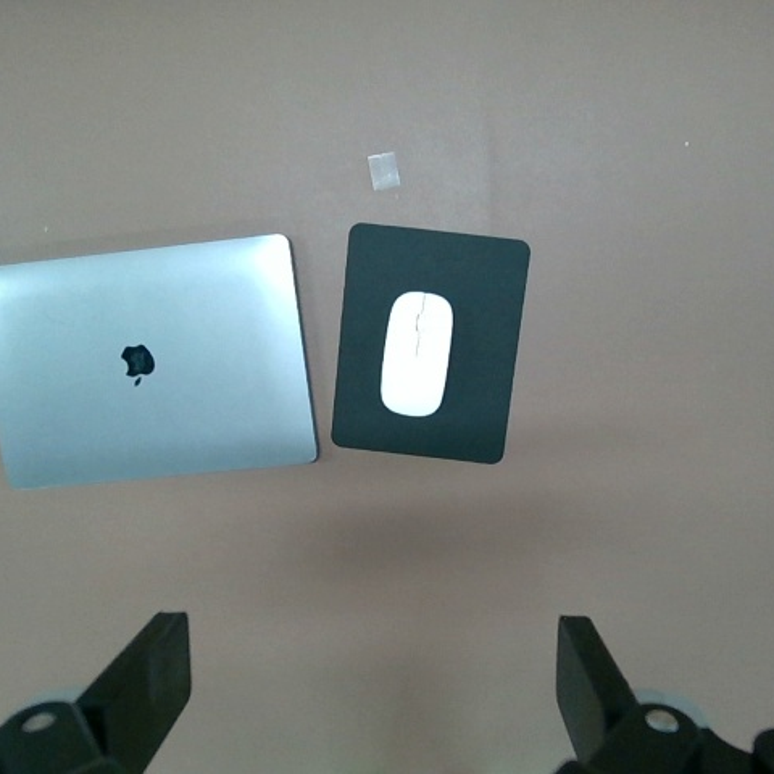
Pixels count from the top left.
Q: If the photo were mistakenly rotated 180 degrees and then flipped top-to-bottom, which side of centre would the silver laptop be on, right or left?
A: right
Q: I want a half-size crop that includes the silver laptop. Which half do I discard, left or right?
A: right
